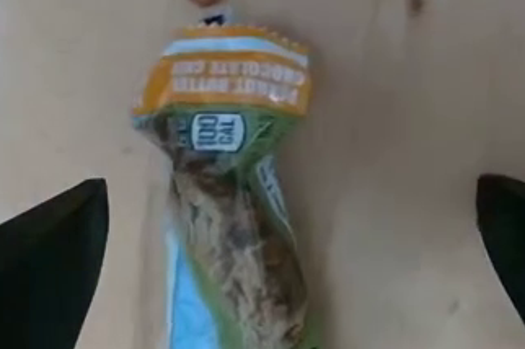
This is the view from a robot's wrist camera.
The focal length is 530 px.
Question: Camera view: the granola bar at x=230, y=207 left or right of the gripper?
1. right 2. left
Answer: 2. left

